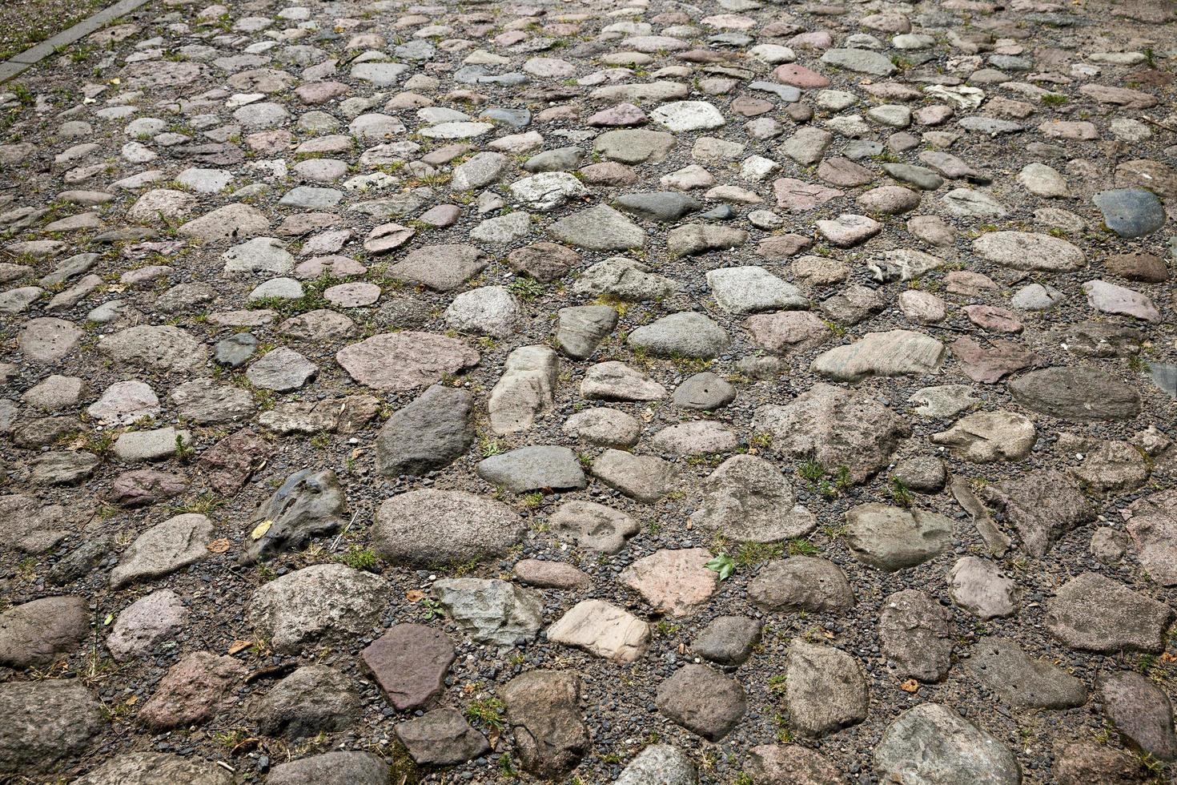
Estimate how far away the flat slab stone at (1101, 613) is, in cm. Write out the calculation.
Opposite edges: (1048, 604), (1163, 629)
True size ≈ 28.4 cm
Apparent size = √((1163 − 1048)² + (629 − 604)²) = 118 px
Focal length ≈ 900 px
Depth = focal length × true size / apparent size = 900 × 28.4 / 118 = 216.6 cm
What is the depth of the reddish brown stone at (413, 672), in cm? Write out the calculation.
Opposite edges: (380, 685), (449, 637)
True size ≈ 19.5 cm
Apparent size = √((449 − 380)² + (685 − 637)²) = 84 px
Depth = focal length × true size / apparent size = 900 × 19.5 / 84 = 208.9 cm
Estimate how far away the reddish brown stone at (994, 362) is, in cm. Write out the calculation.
Opposite edges: (952, 351), (1038, 360)
True size ≈ 28.9 cm
Apparent size = √((1038 − 952)² + (360 − 351)²) = 86 px
Depth = focal length × true size / apparent size = 900 × 28.9 / 86 = 302.4 cm
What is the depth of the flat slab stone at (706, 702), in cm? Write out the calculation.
Opposite edges: (661, 683), (739, 722)
True size ≈ 19.3 cm
Apparent size = √((739 − 661)² + (722 − 683)²) = 87 px
Depth = focal length × true size / apparent size = 900 × 19.3 / 87 = 199.7 cm
